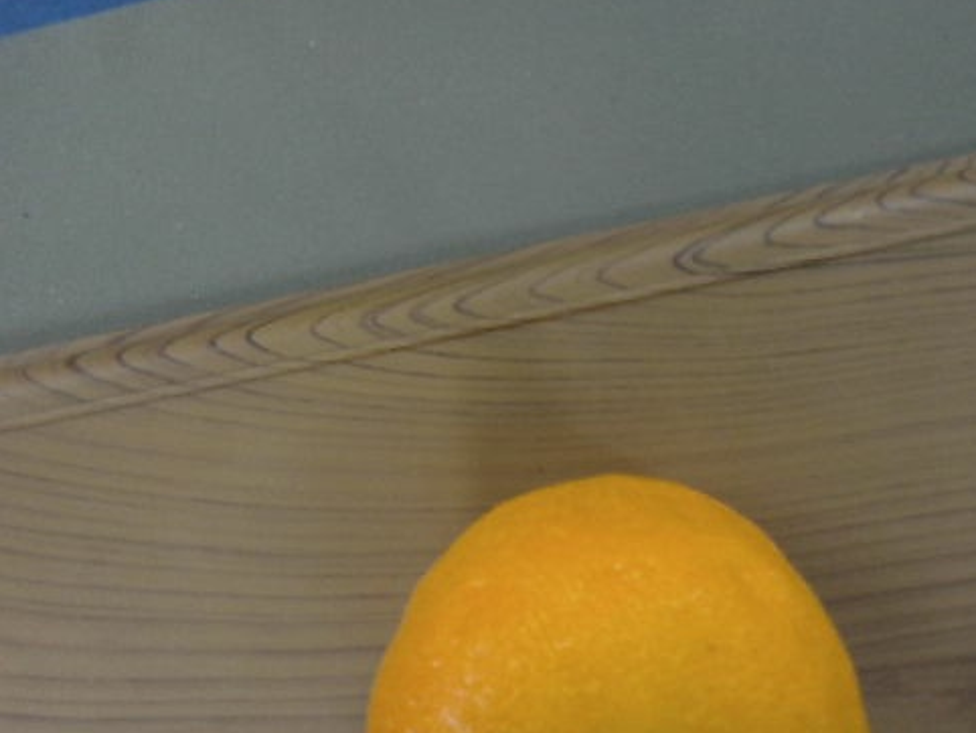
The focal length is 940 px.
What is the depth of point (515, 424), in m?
0.171
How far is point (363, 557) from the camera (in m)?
0.170
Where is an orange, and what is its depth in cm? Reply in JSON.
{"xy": [612, 632], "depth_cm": 12.6}
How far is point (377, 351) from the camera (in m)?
0.172
